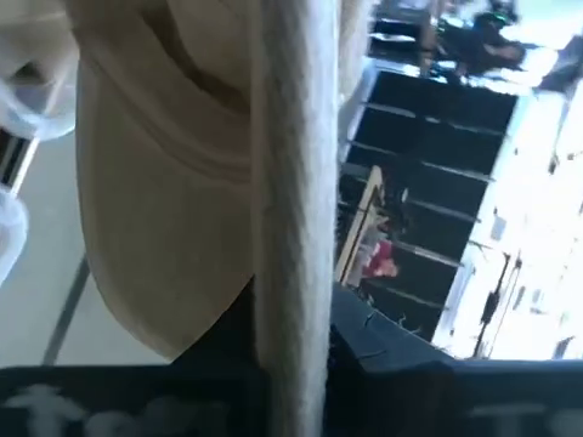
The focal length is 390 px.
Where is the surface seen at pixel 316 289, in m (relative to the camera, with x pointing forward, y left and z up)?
(0.067, -0.004, -0.012)

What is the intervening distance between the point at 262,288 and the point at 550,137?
3741mm

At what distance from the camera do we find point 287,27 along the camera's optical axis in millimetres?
63

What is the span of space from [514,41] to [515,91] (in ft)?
1.296

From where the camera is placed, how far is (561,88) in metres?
3.219

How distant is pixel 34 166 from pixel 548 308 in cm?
340.0

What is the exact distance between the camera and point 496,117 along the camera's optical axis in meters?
3.205

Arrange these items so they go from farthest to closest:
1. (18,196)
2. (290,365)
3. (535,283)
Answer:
(535,283)
(18,196)
(290,365)

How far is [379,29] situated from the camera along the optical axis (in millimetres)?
3214

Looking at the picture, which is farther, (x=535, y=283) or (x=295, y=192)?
(x=535, y=283)

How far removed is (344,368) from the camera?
66 millimetres

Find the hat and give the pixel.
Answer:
[163, 182]

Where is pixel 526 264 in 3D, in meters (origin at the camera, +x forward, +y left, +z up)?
(3.028, -1.715, -0.335)

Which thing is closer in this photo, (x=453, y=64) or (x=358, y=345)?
(x=358, y=345)

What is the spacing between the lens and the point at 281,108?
0.064m

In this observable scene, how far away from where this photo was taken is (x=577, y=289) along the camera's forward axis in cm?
297.6

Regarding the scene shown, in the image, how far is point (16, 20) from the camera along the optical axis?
0.942ft

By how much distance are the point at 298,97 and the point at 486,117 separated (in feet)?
11.755
